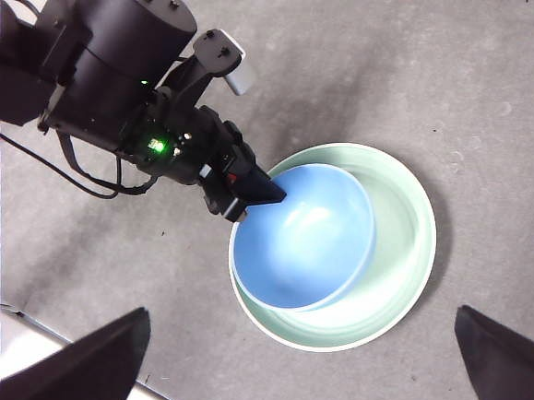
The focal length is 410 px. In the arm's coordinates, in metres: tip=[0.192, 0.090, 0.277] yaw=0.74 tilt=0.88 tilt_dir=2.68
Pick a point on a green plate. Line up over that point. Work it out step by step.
Green plate: pixel (390, 288)
Going straight down, the gripper lands at: (427, 381)
Gap right in the image ≈ -0.023 m
Gap up in the image ≈ 0.078 m
Image right, in the arm's axes = (cos(yaw), sin(yaw)) = (cos(0.74), sin(0.74)) = (0.738, 0.674)
Image up, in the arm's axes = (-sin(yaw), cos(yaw)) = (-0.674, 0.738)
Move = gap right × image right + gap up × image up = -0.023 × (0.738, 0.674) + 0.078 × (-0.674, 0.738) = (-0.070, 0.042) m
Target = tip + move = (0.192, 0.090) + (-0.070, 0.042) = (0.122, 0.132) m
Length of the move = √((-0.070)² + 0.042²) = 0.082 m
Lined up before the move (within 0.02 m)? 0.082 ≥ 0.02, so no
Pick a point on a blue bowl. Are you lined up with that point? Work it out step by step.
Blue bowl: pixel (304, 248)
Going straight down, the gripper lands at: (427, 381)
Gap right in the image ≈ -0.098 m
Gap up in the image ≈ 0.119 m
Image right, in the arm's axes = (cos(yaw), sin(yaw)) = (cos(0.74), sin(0.74)) = (0.738, 0.674)
Image up, in the arm's axes = (-sin(yaw), cos(yaw)) = (-0.674, 0.738)
Move = gap right × image right + gap up × image up = -0.098 × (0.738, 0.674) + 0.119 × (-0.674, 0.738) = (-0.153, 0.022) m
Target = tip + move = (0.192, 0.090) + (-0.153, 0.022) = (0.039, 0.112) m
Length of the move = √((-0.153)² + 0.022²) = 0.155 m
Lined up (within 0.02 m)? 0.155 ≥ 0.02, so no
